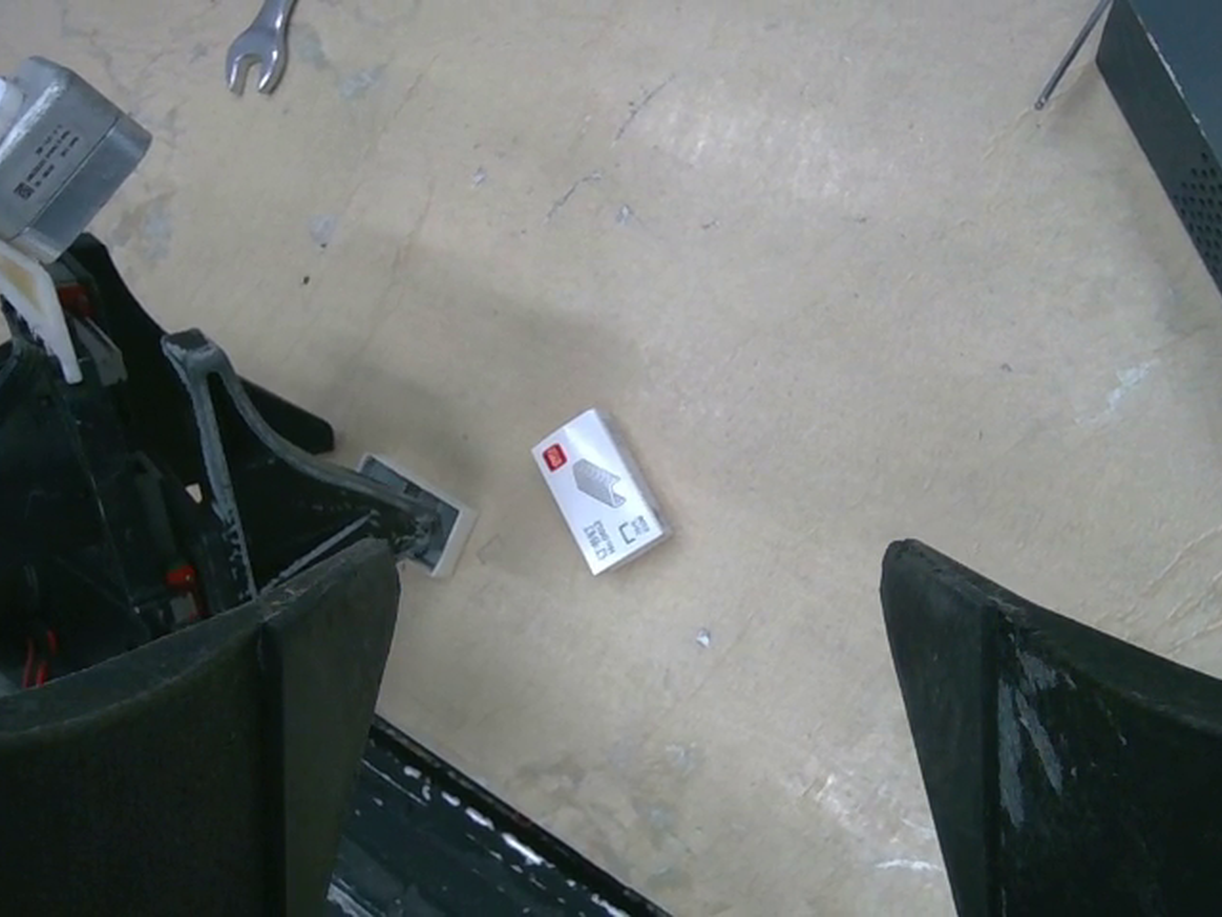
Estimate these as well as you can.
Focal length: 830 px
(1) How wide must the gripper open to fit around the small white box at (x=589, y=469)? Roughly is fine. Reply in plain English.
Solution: It's about 32 millimeters across.
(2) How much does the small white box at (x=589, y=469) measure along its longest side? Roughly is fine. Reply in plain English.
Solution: I'd guess 55 millimeters.
